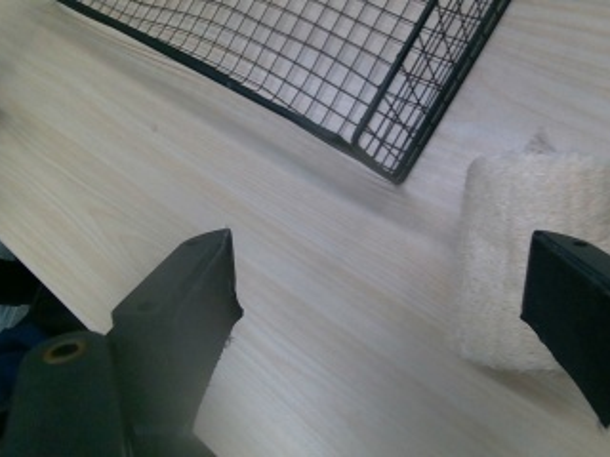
farther item, the spot at pixel 372,433 vs the spot at pixel 260,360: The spot at pixel 260,360
deeper object, the loofah sponge vs the spot at pixel 578,345: The loofah sponge
